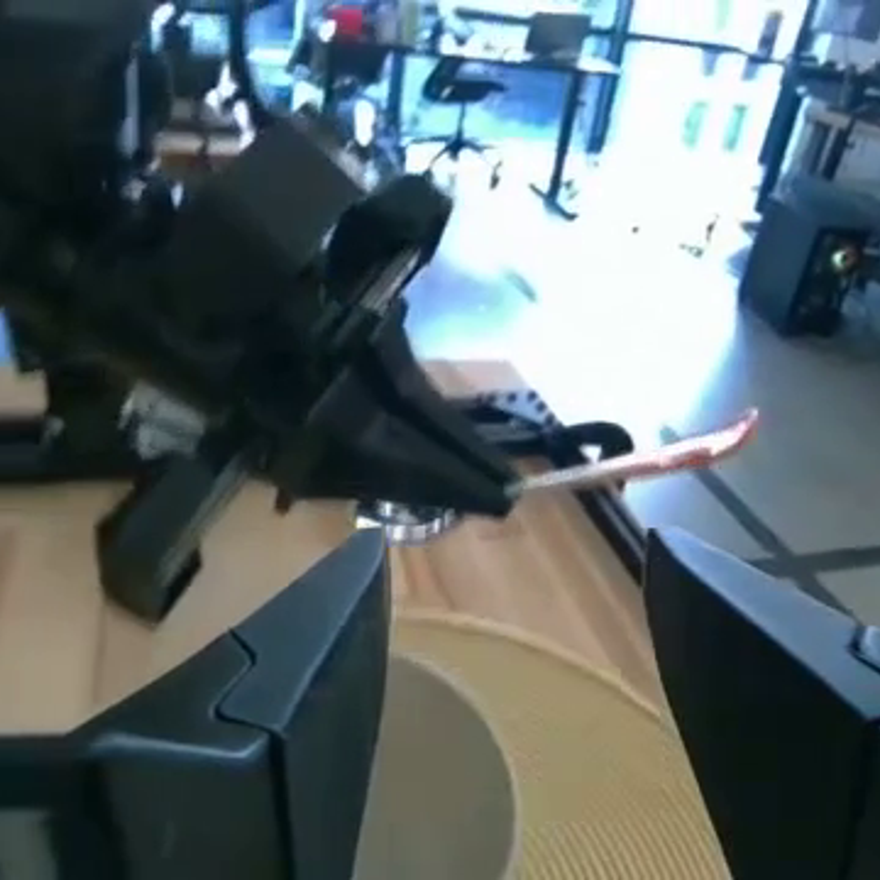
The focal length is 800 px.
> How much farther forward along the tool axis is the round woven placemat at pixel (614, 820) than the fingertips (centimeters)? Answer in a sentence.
Moving straight along its axis, the tool tip reaches the level of the round woven placemat at pixel (614, 820) after 21.3 cm.
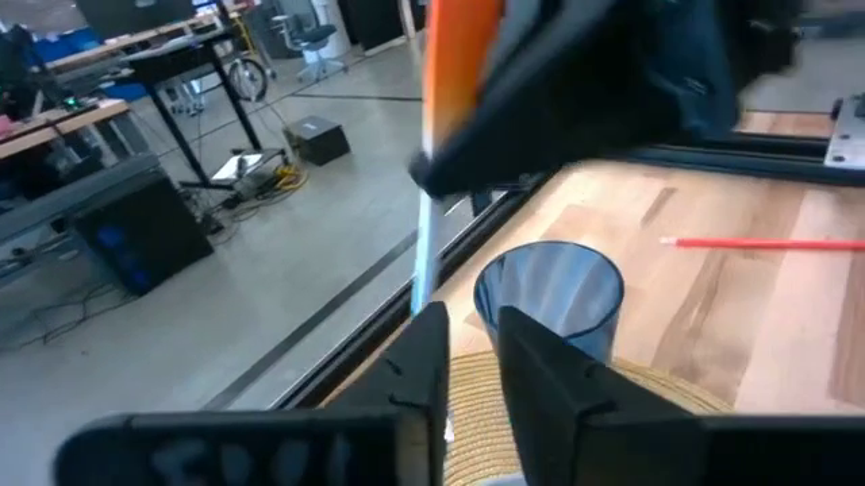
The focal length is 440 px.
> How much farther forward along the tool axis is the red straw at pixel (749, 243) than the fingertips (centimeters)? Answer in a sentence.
Moving straight along its axis, the tool tip reaches the level of the red straw at pixel (749, 243) after 29.6 cm.
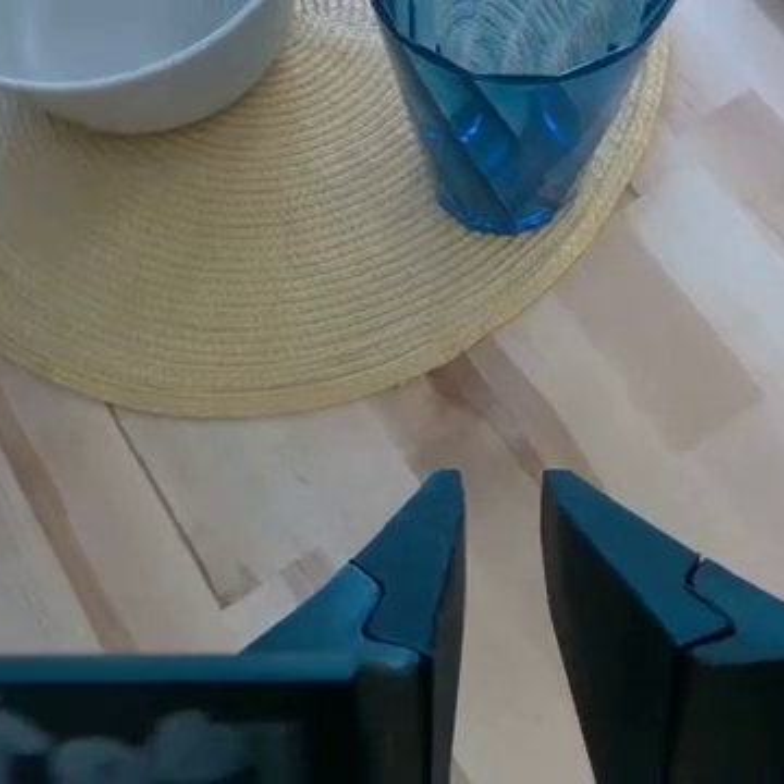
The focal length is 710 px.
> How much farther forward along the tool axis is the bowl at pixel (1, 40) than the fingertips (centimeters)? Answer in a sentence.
Moving straight along its axis, the tool tip reaches the level of the bowl at pixel (1, 40) after 25.3 cm.
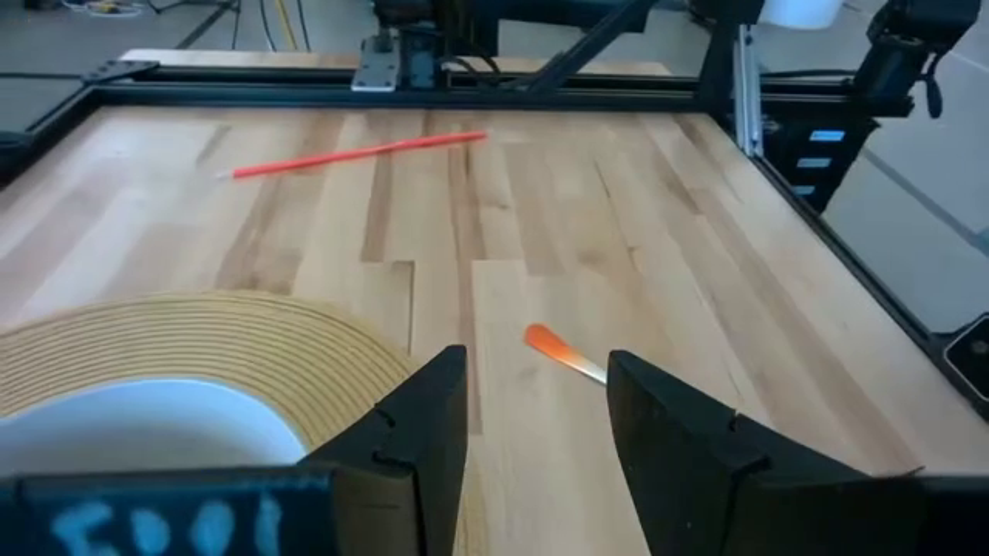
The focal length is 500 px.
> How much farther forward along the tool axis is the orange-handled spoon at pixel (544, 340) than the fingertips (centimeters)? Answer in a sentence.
Moving straight along its axis, the tool tip reaches the level of the orange-handled spoon at pixel (544, 340) after 21.4 cm.
